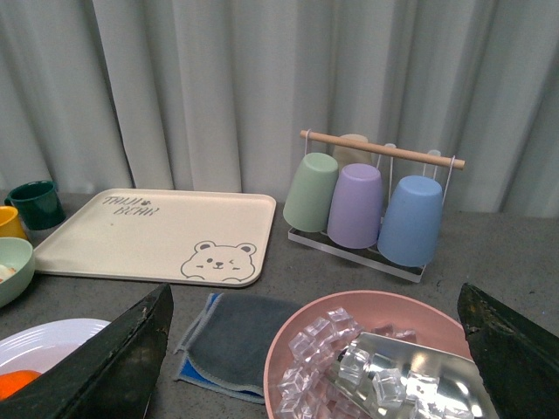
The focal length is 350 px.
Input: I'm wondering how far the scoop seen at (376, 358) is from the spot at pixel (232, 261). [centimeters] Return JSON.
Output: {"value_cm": 30.0}
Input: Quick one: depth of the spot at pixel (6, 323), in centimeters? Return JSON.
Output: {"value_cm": 45.9}
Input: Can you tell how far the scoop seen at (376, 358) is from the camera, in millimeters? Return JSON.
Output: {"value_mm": 313}
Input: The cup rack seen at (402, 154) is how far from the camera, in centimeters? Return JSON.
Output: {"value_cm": 50.8}
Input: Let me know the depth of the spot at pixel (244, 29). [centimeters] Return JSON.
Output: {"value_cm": 57.7}
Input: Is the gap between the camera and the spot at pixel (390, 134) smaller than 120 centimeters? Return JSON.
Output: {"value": true}
